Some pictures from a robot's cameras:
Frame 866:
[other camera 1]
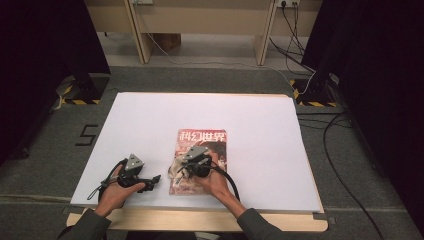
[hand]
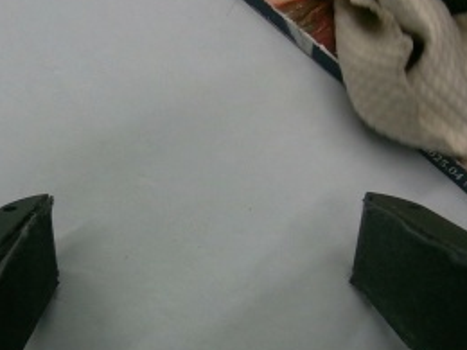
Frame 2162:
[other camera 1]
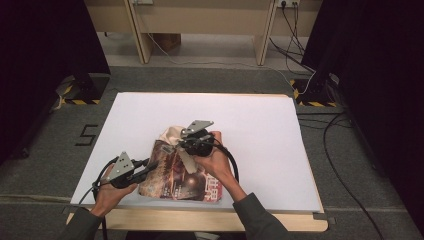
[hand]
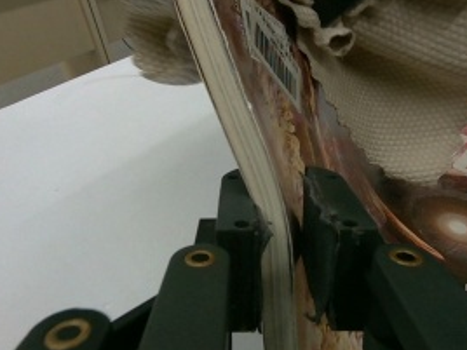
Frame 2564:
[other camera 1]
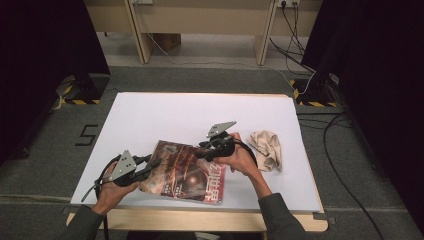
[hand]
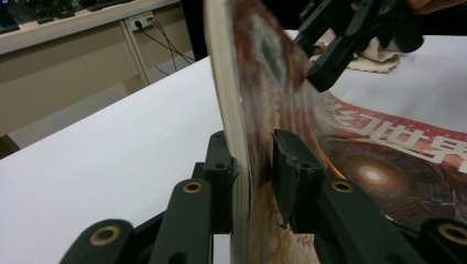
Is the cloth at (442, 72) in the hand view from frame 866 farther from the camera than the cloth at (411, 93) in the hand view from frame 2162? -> no
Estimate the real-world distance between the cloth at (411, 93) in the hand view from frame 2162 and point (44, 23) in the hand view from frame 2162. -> 1.612 m
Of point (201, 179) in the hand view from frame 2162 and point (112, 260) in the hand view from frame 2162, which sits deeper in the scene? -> point (201, 179) in the hand view from frame 2162
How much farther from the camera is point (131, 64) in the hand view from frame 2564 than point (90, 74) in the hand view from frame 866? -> 1.306 m
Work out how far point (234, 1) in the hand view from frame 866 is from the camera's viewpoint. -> 0.160 m
